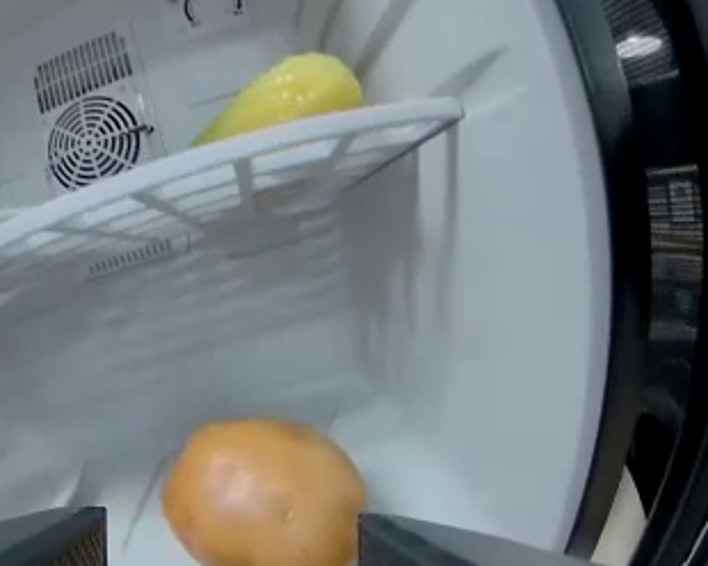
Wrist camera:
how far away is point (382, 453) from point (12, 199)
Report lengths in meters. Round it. Approximately 0.35 m
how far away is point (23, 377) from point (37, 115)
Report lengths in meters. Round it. Approximately 0.24 m
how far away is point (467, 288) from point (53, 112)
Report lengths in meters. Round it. Approximately 0.32 m
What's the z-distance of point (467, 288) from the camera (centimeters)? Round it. Approximately 13 cm
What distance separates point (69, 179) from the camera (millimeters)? Approximately 208 mm
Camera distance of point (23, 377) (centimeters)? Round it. Approximately 20 cm
